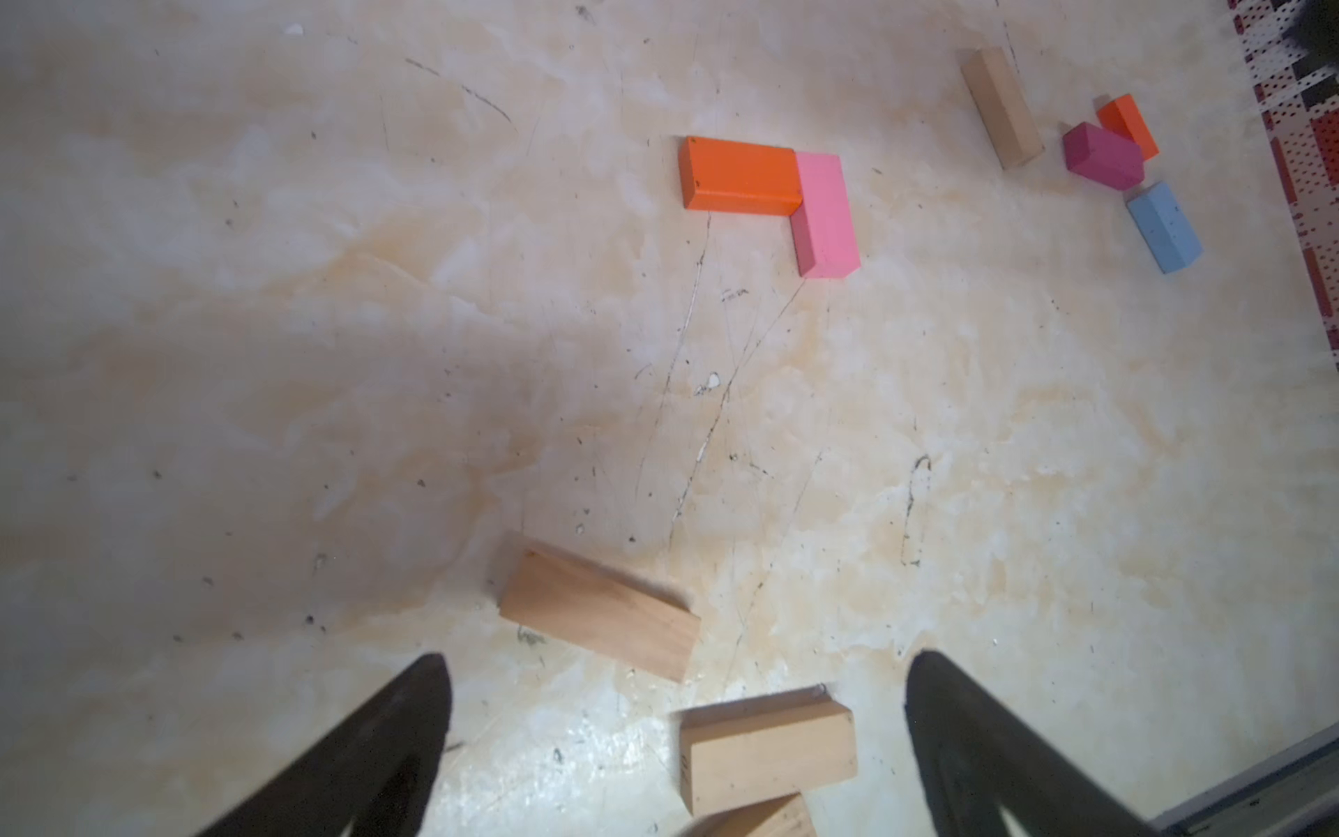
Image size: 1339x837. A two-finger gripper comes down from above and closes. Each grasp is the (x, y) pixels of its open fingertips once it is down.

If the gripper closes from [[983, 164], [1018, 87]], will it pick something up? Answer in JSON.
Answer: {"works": true}

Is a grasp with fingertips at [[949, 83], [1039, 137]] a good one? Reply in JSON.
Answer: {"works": true}

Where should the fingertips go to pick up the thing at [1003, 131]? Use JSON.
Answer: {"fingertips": [[959, 55], [1030, 172]]}

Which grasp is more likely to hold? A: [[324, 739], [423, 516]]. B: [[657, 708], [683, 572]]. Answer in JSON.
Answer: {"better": "B", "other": "misses"}

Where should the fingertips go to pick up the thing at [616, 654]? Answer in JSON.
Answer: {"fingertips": [[577, 677], [624, 552]]}

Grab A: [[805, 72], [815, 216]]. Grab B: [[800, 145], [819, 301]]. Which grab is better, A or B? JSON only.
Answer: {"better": "B", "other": "finger_hits_object"}

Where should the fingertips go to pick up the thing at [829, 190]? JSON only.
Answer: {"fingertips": [[745, 126], [763, 249]]}

